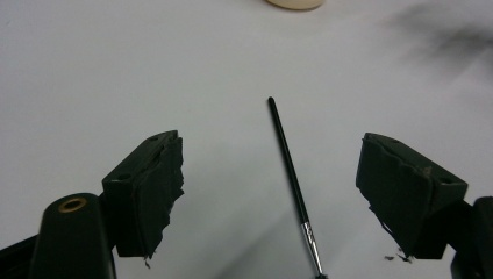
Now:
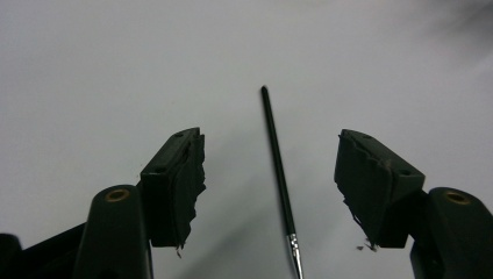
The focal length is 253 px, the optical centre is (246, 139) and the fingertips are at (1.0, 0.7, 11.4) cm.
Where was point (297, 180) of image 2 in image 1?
[309, 184]
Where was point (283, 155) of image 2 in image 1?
[294, 161]
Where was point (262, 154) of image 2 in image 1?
[274, 159]
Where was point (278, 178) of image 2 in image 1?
[291, 182]
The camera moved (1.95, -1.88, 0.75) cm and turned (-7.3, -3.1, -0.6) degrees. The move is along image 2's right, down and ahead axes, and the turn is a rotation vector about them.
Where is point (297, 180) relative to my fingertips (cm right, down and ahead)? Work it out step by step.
In image 1: (309, 184)
Lens distortion: small
Without the rotation = (309, 184) rotated by (7.3, 3.1, 0.6) degrees = (322, 152)
Disparity in y = 152 - 180 = -28 px
Pixels from centre = 152 - 139 = 13 px
Depth = (focal length · move down - pixels from centre · move ahead) / disparity = (253 · (-1.88) - 13 · 0.75) / (-28) = (-475.64 - 9.75) / (-28) = -485.39 / (-28) = 17.3 cm
Right of the camera = (x - centre x) · depth / focal length = (297 - 246) · 17.3 / 253 = 3.5 cm
Down from the camera = (y - centre y) · depth / focal length = (180 - 139) · 17.3 / 253 = 2.8 cm
From the fingertips = (right, down, depth) - fingertips = (3.5, 2.8, 17.3) - (1.0, 0.7, 11.4) = (2.5, 2.1, 5.9) cm
Is that point where the fingertips would close? no
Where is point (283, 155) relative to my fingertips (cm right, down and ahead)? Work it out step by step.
In image 1: (294, 161)
Lens distortion: small
Without the rotation = (294, 161) rotated by (7.3, 3.1, 0.6) degrees = (308, 129)
Disparity in y = 129 - 155 = -26 px
Pixels from centre = 129 - 139 = -10 px
Depth = (focal length · move down - pixels from centre · move ahead) / disparity = (253 · (-1.88) - (-10) · 0.75) / (-26) = (-475.64 - (-7.5)) / (-26) = -468.14 / (-26) = 18.0 cm
Right of the camera = (x - centre x) · depth / focal length = (283 - 246) · 18.0 / 253 = 2.6 cm
Down from the camera = (y - centre y) · depth / focal length = (155 - 139) · 18.0 / 253 = 1.1 cm
From the fingertips = (right, down, depth) - fingertips = (2.6, 1.1, 18.0) - (1.0, 0.7, 11.4) = (1.6, 0.4, 6.6) cm
Is that point where the fingertips would close? no
